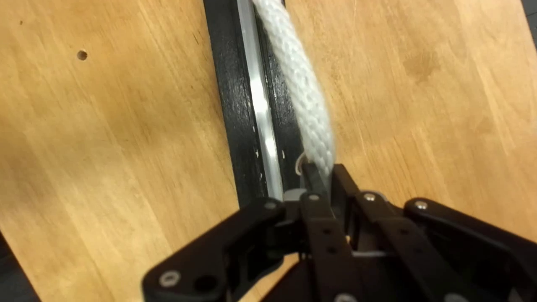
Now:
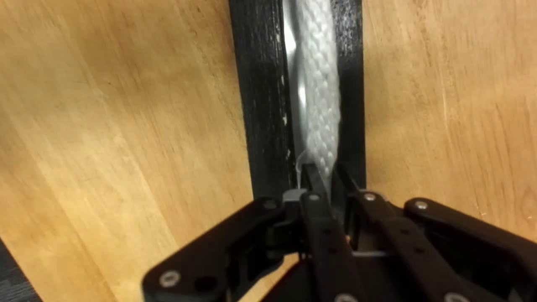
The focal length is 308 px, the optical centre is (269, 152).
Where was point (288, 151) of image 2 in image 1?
[261, 174]
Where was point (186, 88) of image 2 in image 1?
[184, 139]
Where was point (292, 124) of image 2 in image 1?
[262, 156]
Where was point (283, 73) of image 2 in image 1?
[254, 124]
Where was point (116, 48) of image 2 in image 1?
[133, 115]
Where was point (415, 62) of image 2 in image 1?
[338, 113]
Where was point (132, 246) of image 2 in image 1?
[140, 268]
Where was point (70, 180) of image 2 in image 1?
[91, 217]
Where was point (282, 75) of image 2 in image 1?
[253, 126]
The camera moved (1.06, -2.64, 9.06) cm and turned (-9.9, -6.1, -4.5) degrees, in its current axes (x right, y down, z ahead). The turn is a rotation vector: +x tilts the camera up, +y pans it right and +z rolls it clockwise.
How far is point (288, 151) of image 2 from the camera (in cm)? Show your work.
Same point in image 1: (261, 174)
Lens distortion: small
With the camera's turn undone = (261, 174) rotated by (9.9, 6.1, 4.5) degrees = (294, 121)
Shift in y = 121 - 151 = -30 px
Pixels from centre = 121 - 152 = -31 px
Depth = (focal length · move down - pixels from centre · move ahead) / shift = (308 · (-2.64) - (-31) · 9.06) / (-30) = (-813.12 - (-280.86)) / (-30) = -532.26 / (-30) = 17.7 cm
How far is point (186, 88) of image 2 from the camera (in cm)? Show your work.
Same point in image 1: (184, 139)
Lens distortion: small
With the camera's turn undone = (184, 139) rotated by (9.9, 6.1, 4.5) degrees = (220, 80)
Shift in x = 220 - 186 = 34 px
Pixels from centre = 220 - 269 = -49 px
Depth = (focal length · move right - pixels from centre · move ahead) / shift = (308 · 1.06 - (-49) · 9.06) / 34 = (326.48 - (-443.94)) / 34 = 770.42 / 34 = 22.7 cm
